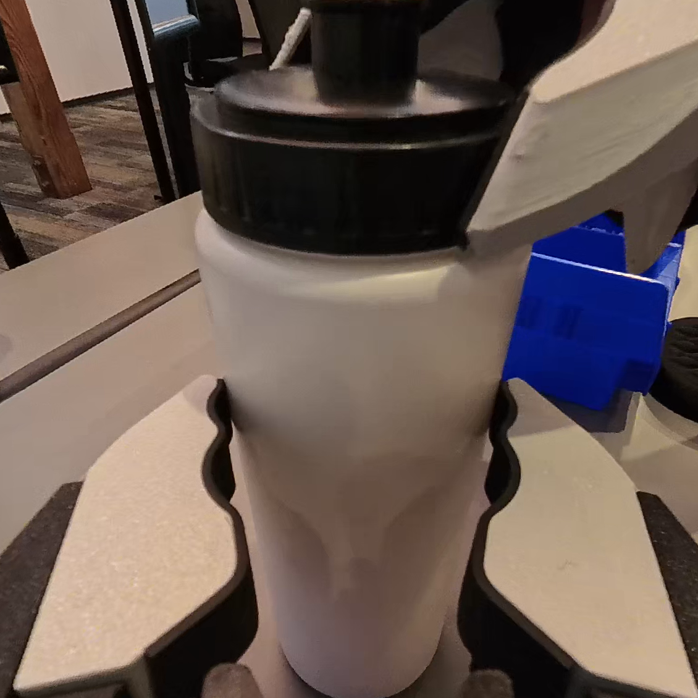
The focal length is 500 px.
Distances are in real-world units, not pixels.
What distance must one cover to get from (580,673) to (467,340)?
58mm

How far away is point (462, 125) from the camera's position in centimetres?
7.9

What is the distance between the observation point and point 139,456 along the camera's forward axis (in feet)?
0.309

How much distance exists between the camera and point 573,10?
145 mm

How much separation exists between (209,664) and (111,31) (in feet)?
19.696

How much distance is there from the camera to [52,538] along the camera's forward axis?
76 mm

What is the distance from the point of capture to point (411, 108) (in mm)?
78

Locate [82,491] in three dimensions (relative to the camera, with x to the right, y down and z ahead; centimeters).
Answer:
(-4.6, 2.5, 8.6)

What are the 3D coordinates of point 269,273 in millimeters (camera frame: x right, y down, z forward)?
(-14, -12, 89)

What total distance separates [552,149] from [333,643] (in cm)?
15.1

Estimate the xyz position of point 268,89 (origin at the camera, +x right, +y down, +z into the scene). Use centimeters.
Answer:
(-1.3, -4.2, 8.8)

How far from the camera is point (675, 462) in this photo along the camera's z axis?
0.964 feet

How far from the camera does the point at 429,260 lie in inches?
3.41

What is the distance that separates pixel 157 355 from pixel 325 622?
29.0 cm

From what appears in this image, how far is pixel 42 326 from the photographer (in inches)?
16.73

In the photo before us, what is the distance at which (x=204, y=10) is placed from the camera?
294.2cm
